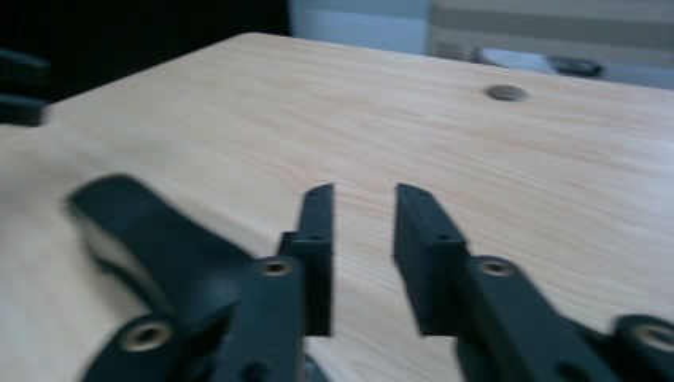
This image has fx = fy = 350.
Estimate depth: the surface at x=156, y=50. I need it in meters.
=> 1.100
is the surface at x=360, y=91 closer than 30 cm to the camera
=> no
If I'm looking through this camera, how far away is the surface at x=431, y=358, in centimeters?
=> 18.5
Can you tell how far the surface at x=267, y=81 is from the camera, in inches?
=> 19.8
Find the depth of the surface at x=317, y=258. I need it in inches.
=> 2.9
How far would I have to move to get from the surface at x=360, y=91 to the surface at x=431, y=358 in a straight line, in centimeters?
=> 34.9
